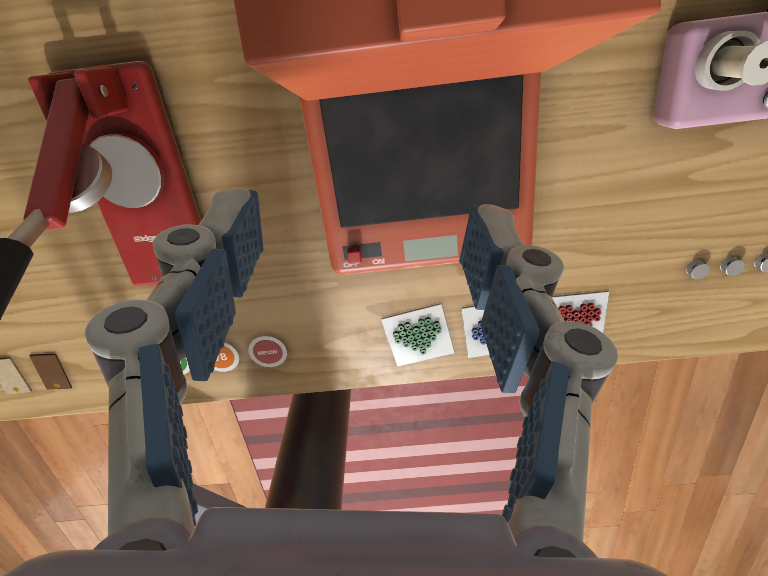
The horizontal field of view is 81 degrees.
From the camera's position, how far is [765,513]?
2020 millimetres

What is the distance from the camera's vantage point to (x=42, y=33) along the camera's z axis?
41.8cm

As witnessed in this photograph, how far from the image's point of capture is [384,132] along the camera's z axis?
16.13 inches

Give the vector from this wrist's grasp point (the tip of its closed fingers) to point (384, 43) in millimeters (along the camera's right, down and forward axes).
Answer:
(7, -100, 65)

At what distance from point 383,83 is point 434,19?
128mm

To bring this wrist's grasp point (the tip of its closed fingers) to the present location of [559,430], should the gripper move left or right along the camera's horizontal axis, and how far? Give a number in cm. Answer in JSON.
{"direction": "right", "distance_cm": 3.7}

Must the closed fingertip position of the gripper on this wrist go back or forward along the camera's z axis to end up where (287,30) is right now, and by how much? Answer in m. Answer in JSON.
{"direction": "forward", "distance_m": 0.063}

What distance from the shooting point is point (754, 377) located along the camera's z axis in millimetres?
1636

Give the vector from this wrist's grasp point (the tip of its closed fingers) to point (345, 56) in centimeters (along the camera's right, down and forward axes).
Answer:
(-1.2, -9.8, 7.3)

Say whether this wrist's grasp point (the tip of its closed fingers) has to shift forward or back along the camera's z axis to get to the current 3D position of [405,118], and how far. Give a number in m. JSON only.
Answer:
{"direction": "forward", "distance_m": 0.265}

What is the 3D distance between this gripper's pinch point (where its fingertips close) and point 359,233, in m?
0.328

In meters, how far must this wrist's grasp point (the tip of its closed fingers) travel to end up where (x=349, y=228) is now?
0.327

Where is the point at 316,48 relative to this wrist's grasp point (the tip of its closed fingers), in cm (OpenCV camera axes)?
(-2.4, -9.8, 6.5)

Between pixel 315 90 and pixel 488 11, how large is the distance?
5.96 inches

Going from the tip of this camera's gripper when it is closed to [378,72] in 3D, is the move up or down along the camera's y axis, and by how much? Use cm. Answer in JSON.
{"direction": "up", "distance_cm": 11.6}

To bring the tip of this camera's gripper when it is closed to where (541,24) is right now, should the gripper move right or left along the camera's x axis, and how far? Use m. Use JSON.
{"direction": "right", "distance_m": 0.077}

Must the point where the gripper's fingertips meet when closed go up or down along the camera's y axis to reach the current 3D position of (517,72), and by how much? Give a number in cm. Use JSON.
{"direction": "up", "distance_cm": 14.8}

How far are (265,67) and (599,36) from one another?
6.82 inches

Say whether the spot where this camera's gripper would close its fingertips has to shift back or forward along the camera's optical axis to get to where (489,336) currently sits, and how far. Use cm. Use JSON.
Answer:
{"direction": "back", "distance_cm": 1.8}

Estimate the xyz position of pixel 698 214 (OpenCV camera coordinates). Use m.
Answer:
(0.358, -0.084, 0.510)
